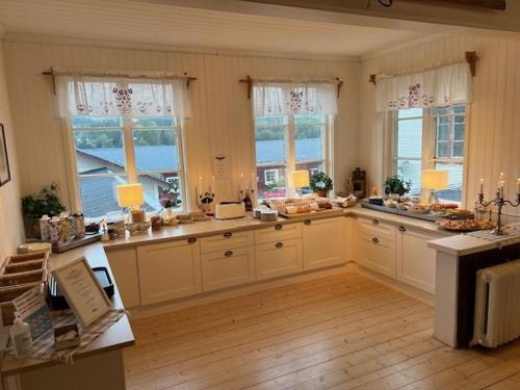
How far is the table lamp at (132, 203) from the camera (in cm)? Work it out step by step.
Endpoints: (130, 183), (130, 223)
Real span ≈ 38.3 cm
Span in pixels = 223 - 183 = 40 px
Focal length ≈ 390 px
Distance = focal length · real span / span in pixels = 390 · 38.3 / 40 = 373.4 cm
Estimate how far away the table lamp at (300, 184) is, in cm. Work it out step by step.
Endpoints: (296, 170), (296, 195)
Real span ≈ 29.9 cm
Span in pixels = 195 - 170 = 25 px
Distance = focal length · real span / span in pixels = 390 · 29.9 / 25 = 466.4 cm
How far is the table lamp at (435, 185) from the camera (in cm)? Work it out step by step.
Endpoints: (433, 168), (433, 203)
Real span ≈ 33.8 cm
Span in pixels = 203 - 168 = 35 px
Distance = focal length · real span / span in pixels = 390 · 33.8 / 35 = 376.6 cm
